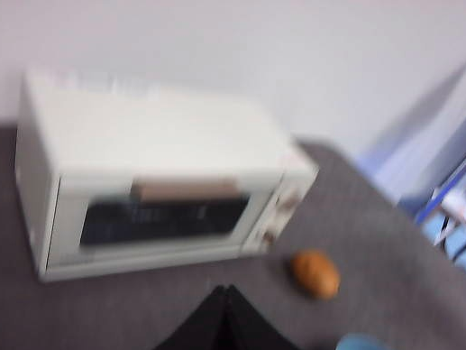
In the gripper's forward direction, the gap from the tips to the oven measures 33 cm.
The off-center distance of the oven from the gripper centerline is 8 cm to the left.
